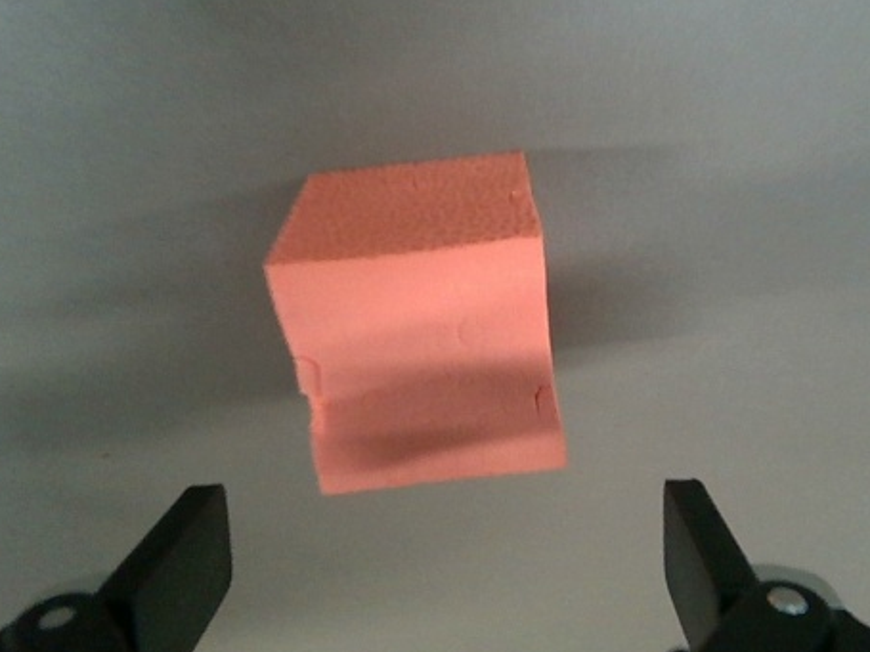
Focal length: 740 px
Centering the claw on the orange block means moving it 0.9 cm to the left and 5.0 cm up.
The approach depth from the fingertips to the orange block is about 0.5 cm.
